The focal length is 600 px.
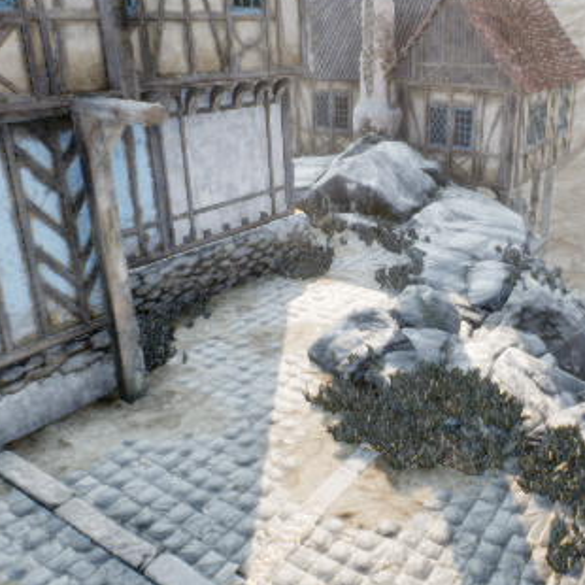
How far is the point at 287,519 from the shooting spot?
6757 millimetres

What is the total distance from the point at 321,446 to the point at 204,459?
1399 mm

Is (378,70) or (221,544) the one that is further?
(378,70)

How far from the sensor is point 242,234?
39.9 ft

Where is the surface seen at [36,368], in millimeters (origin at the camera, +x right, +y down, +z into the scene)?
(-3115, 897, 8433)

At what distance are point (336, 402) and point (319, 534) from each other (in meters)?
2.06

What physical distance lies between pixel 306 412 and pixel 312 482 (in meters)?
1.32

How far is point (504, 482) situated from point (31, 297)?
6124 mm

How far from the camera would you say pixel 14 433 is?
8.49 m

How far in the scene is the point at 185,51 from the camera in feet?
31.7

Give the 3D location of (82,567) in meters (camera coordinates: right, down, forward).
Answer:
(-1.93, 2.59, 6.56)

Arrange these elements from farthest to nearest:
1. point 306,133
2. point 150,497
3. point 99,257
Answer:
point 306,133
point 99,257
point 150,497

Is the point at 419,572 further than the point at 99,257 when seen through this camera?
No

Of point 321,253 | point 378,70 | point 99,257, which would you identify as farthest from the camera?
point 378,70

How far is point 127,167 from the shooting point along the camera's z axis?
33.6ft

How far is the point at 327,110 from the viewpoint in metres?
21.7

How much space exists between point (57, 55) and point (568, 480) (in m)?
7.52

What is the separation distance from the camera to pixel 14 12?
6.80m

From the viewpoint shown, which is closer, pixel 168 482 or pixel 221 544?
pixel 221 544

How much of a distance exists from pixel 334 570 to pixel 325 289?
6.43m

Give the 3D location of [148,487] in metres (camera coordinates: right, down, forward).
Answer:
(-1.53, 2.14, 7.45)

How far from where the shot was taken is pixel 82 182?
813 centimetres

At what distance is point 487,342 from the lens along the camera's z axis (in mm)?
9047
